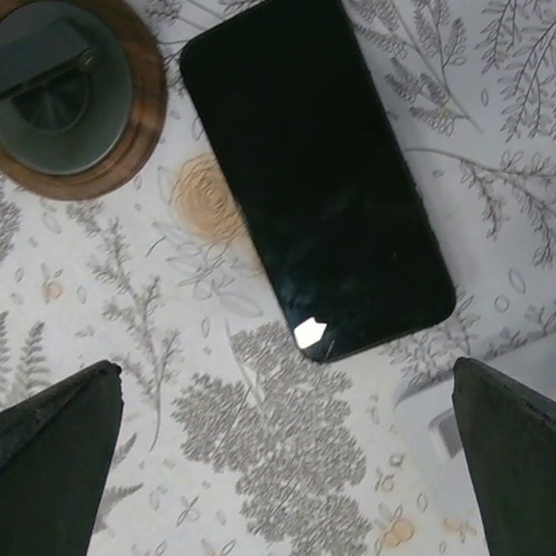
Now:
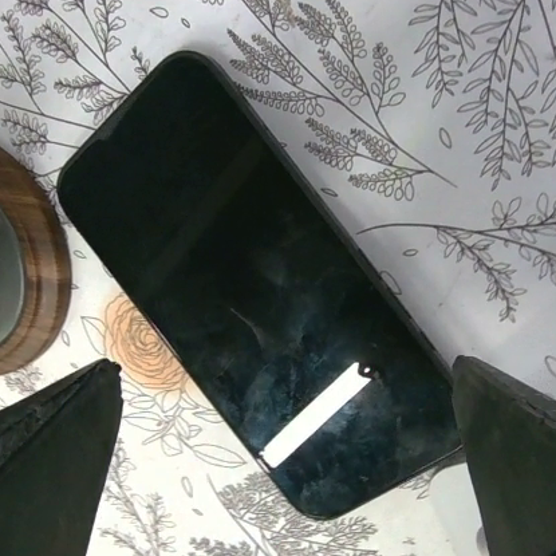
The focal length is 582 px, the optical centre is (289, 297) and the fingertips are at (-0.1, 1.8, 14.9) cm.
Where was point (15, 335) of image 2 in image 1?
[100, 166]
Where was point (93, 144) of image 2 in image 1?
[219, 30]
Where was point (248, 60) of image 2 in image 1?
[361, 2]
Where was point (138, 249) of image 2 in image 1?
[234, 121]
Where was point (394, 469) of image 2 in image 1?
[392, 328]
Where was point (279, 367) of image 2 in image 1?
[319, 235]
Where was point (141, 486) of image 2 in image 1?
[164, 321]
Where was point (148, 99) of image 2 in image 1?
[275, 9]
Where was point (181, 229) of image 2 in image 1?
[274, 113]
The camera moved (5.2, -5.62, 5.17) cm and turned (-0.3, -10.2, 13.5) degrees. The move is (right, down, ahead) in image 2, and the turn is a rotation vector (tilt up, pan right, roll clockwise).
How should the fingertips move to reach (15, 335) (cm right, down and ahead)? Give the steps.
In image 1: (100, 166)
Lens distortion: small
Corrected for the turn = (100, 166) rotated by (0.3, 10.2, -13.5) degrees = (184, 203)
Shift in x = 184 - 15 = 169 px
Pixels from centre = 184 - 289 = -105 px
Depth = (focal length * move right - pixels from centre * move ahead) / shift = (582 * 5.2 - (-105) * 5.17) / 169 = (3026.4 - (-542.85)) / 169 = 3569.25 / 169 = 21.1 cm
Right of the camera = (x - centre x) * depth / focal length = (15 - 289) * 21.1 / 582 = -9.9 cm
Down from the camera = (y - centre y) * depth / focal length = (335 - 297) * 21.1 / 582 = 1.4 cm
Offset = (right, down, depth) - fingertips = (-9.9, 1.4, 21.1) - (-0.1, 1.8, 14.9) = (-9.8, -0.4, 6.2) cm
Would closing now pinch that exact spot? no
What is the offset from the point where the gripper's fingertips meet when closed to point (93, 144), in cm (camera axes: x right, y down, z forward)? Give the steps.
In image 1: (219, 30)
Lens distortion: small
Corrected for the turn = (219, 30) rotated by (0.3, 10.2, -13.5) degrees = (262, 42)
Shift in x = 262 - 93 = 169 px
Pixels from centre = 262 - 289 = -27 px
Depth = (focal length * move right - pixels from centre * move ahead) / shift = (582 * 5.2 - (-27) * 5.17) / 169 = (3026.4 - (-139.59)) / 169 = 3165.99 / 169 = 18.7 cm
Right of the camera = (x - centre x) * depth / focal length = (93 - 289) * 18.7 / 582 = -6.3 cm
Down from the camera = (y - centre y) * depth / focal length = (144 - 297) * 18.7 / 582 = -4.9 cm
Offset = (right, down, depth) - fingertips = (-6.3, -4.9, 18.7) - (-0.1, 1.8, 14.9) = (-6.2, -6.7, 3.8) cm
Would closing now pinch that exact spot? no
